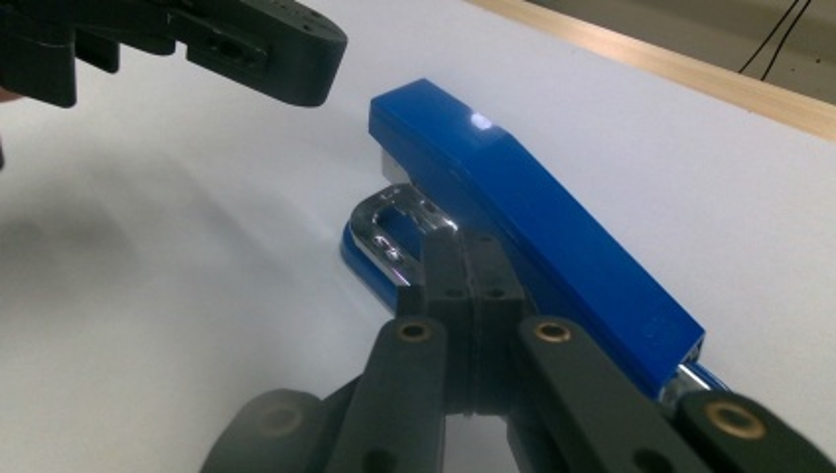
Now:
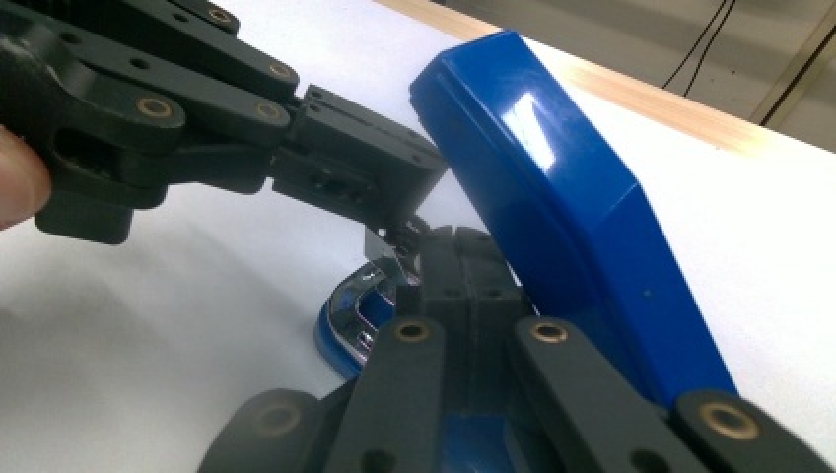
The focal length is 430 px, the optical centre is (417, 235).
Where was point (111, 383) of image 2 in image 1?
[178, 273]
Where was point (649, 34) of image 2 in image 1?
[720, 23]
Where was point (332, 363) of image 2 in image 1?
[352, 269]
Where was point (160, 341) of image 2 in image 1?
[216, 246]
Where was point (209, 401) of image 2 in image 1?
[252, 290]
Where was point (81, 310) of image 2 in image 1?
[158, 221]
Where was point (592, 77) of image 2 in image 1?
[632, 53]
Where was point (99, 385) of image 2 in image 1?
[169, 273]
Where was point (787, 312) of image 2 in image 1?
[794, 257]
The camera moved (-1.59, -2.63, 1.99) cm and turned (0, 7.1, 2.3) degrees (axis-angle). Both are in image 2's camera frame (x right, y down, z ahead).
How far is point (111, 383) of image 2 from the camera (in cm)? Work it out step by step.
Match in image 1: (178, 273)
Lens distortion: small
With the camera's turn undone = (178, 273) rotated by (0, -7.1, -2.3) degrees = (105, 288)
Disparity in y = 288 - 383 = -95 px
Pixels from centre = 288 - 235 = 53 px
Depth = (focal length × move down - pixels from centre × move ahead) / disparity = (430 × (-2.63) - 53 × 1.99) / (-95) = (-1130.9 - 105.47) / (-95) = -1236.37 / (-95) = 13.0 cm
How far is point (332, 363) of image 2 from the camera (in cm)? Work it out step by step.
Match in image 1: (352, 269)
Lens distortion: small
With the camera's turn undone = (352, 269) rotated by (0, -7.1, -2.3) degrees = (298, 274)
Disparity in y = 274 - 363 = -89 px
Pixels from centre = 274 - 235 = 39 px
Depth = (focal length × move down - pixels from centre × move ahead) / disparity = (430 × (-2.63) - 39 × 1.99) / (-89) = (-1130.9 - 77.61) / (-89) = -1208.51 / (-89) = 13.6 cm
